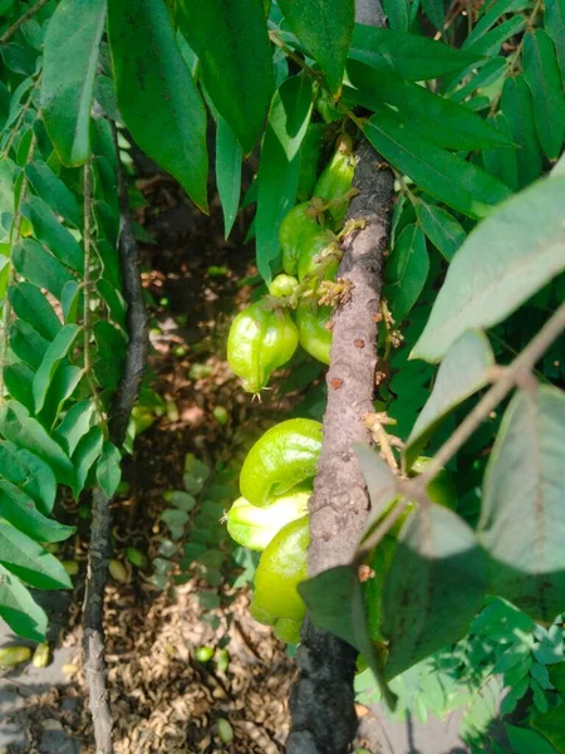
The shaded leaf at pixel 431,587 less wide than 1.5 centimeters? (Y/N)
N
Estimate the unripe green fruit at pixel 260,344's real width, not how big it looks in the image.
3.7 centimeters
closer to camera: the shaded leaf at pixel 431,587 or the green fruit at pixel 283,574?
the shaded leaf
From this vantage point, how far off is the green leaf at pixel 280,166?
54.3 centimeters
